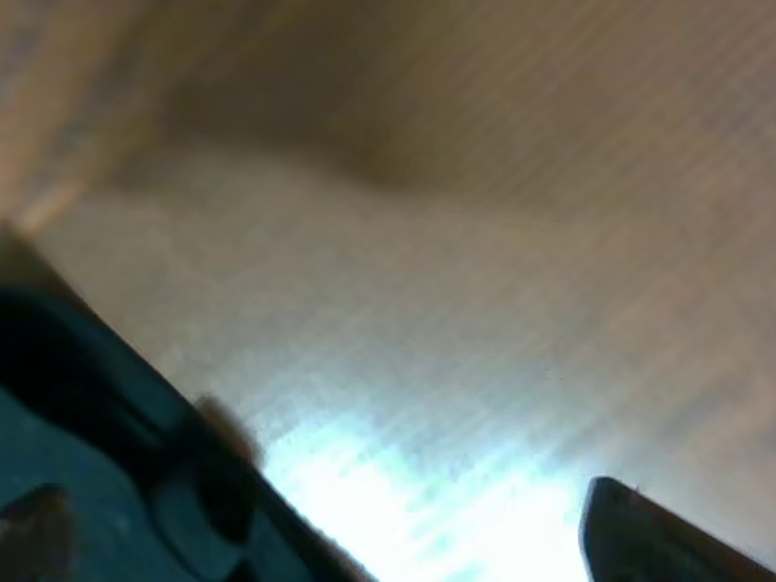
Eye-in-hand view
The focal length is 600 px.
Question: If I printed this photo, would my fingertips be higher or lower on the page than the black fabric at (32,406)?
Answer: In the photo, the fingertips appear lower than the black fabric at (32,406).

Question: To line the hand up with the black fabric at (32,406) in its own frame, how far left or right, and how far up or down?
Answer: You'd move 87 millimeters left and 28 millimeters down.

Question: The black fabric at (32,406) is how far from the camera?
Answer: Estimated at 176 millimeters.

